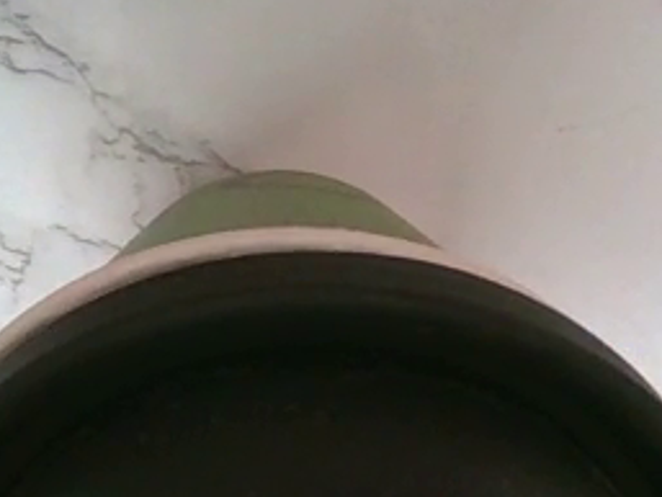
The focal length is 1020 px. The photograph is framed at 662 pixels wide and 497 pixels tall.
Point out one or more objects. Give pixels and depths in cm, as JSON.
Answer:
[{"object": "marble table", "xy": [650, 34], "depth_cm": 20.1}]

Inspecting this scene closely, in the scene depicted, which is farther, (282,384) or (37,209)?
(37,209)

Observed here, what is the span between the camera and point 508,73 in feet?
0.658

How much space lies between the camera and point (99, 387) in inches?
3.28

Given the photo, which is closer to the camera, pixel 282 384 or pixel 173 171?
pixel 282 384

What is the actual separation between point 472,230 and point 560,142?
0.024 meters

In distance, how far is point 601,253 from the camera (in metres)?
0.211

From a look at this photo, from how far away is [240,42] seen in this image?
0.196 m

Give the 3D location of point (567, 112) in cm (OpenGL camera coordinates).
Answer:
(4.6, 2.6, -20.3)

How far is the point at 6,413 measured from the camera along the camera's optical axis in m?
0.083

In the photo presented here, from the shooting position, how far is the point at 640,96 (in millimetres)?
203

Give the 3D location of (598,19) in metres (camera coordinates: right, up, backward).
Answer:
(0.051, 0.043, -0.199)

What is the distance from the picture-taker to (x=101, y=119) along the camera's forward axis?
197 millimetres

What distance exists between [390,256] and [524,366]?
0.015 metres

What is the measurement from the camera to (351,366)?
0.083 m

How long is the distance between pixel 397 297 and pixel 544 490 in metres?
0.019

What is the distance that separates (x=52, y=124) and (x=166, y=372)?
125 mm
